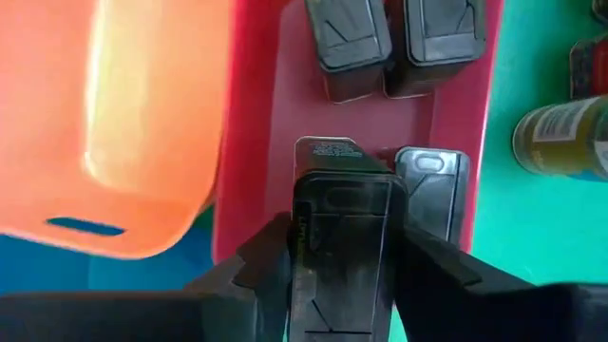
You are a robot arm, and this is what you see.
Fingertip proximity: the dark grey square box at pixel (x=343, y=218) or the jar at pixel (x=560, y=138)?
the dark grey square box
